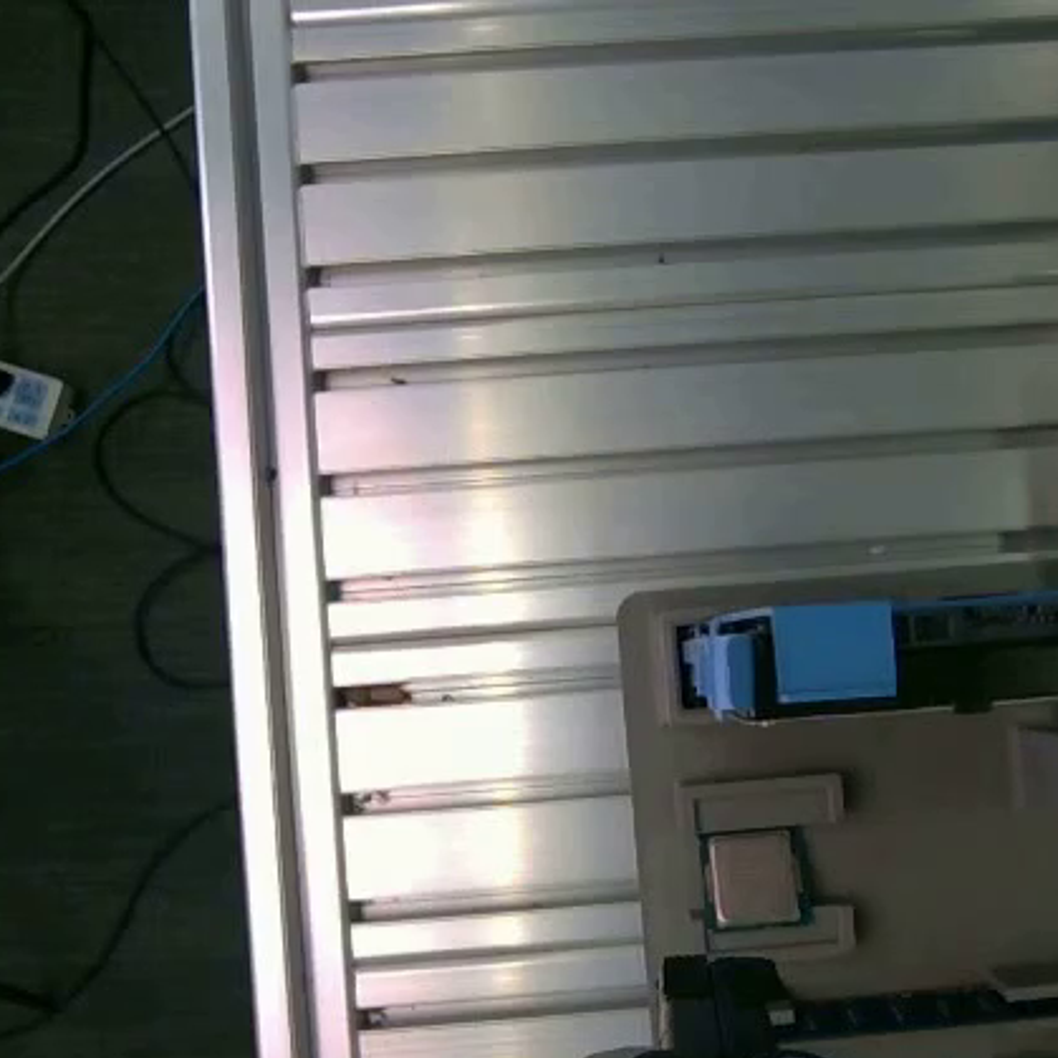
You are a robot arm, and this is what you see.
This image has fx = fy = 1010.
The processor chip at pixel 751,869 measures 0.03 m across.
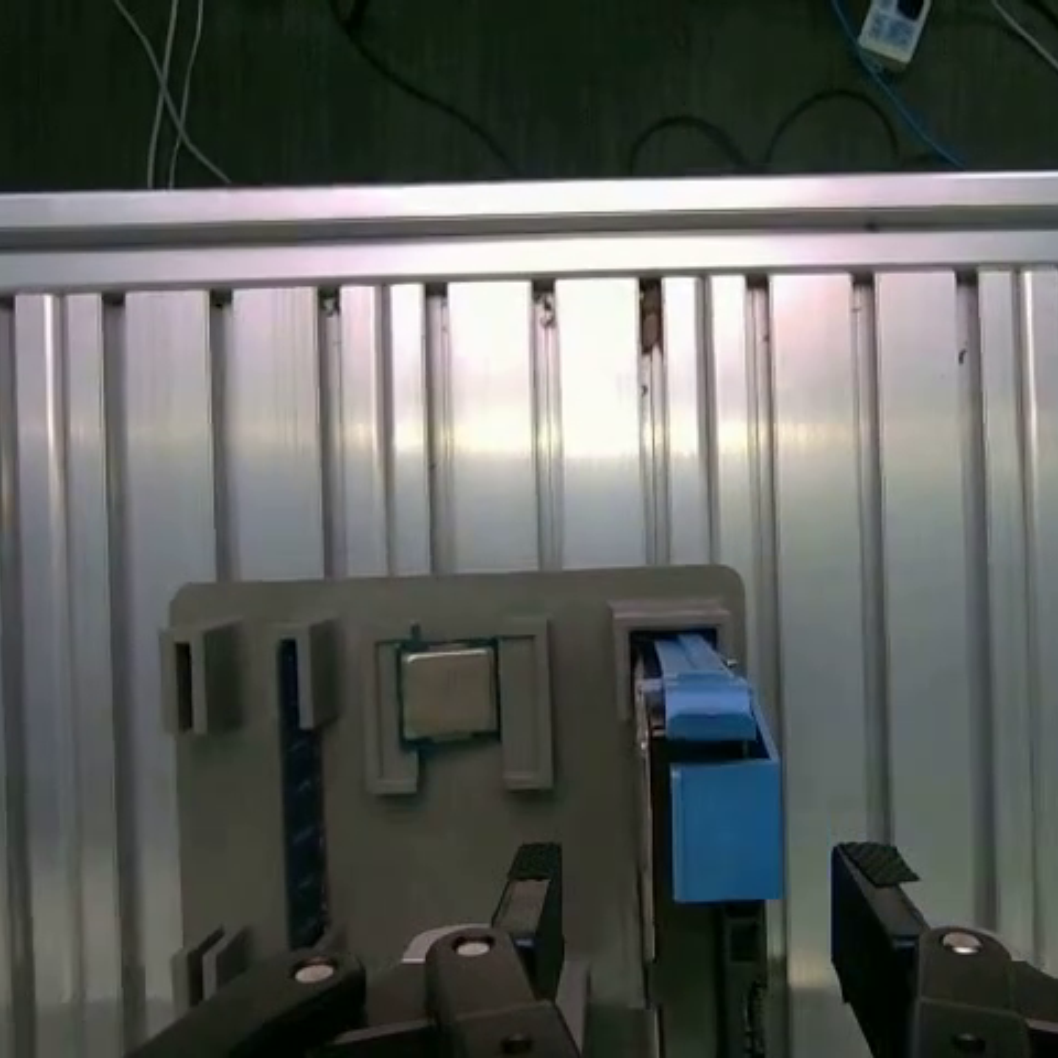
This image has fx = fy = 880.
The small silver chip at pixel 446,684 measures 0.03 m across.
